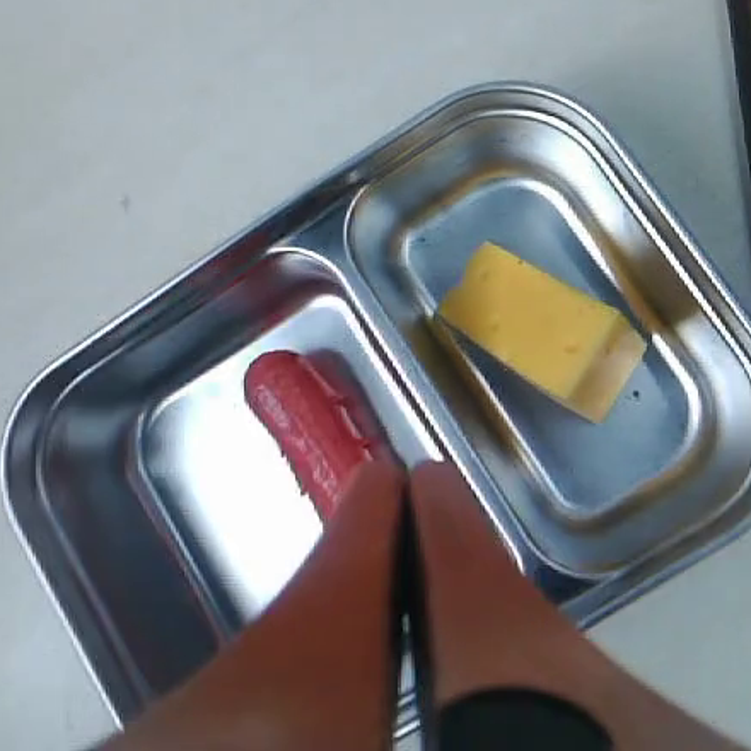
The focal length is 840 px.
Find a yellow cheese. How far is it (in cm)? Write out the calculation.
Location: (555, 333)
Opposite edges: (463, 278), (626, 380)
Size in the image = sqrt((626 - 463)^2 + (380 - 278)^2) = 192 px
Real size: about 6.6 cm
Distance = focal length * real size / size in the image = 840 * 6.6 / 192 = 28.9 cm
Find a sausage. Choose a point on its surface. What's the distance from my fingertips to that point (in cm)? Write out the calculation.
Where the fingertips would meet: at (407, 527), depth: about 12.0 cm
Sausage: at (326, 430), depth: about 29.0 cm
Ahead = object depth - fingertip depth = 29.0 - 12.0 = 17.0 cm
Right of the fingertips: about -2.6 cm
Down from the fingertips: about 1.2 cm
Straight-line distance = sqrt(ahead^2 + right^2 + down^2) = sqrt(17.0^2 + (-2.6)^2 + 1.2^2) = 17.2 cm
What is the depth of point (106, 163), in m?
0.34
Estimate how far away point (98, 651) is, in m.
0.27
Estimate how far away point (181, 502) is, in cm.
32.0
